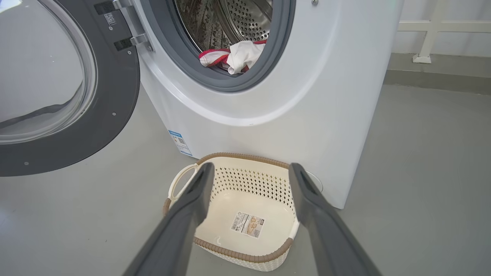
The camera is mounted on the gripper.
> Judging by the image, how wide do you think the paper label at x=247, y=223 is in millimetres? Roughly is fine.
54
